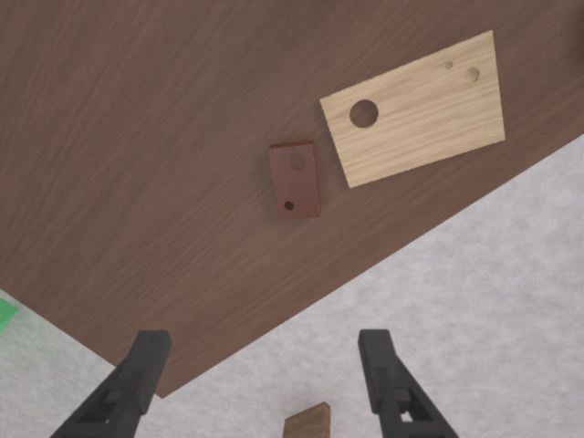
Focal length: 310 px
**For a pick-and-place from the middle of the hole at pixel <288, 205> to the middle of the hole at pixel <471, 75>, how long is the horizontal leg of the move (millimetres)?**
240 mm.

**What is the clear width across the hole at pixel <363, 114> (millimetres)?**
32 mm.

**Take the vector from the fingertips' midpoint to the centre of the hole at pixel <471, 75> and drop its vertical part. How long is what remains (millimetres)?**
171 mm.

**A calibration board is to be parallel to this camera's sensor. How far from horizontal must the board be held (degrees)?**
28°.

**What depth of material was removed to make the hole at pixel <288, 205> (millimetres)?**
10 mm.

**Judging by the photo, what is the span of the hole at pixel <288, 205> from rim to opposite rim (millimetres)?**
13 mm.

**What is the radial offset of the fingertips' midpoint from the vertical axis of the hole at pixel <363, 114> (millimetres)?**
60 mm.

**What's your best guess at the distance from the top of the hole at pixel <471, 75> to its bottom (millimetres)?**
3 mm.

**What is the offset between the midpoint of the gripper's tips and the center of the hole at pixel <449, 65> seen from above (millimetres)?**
154 mm.

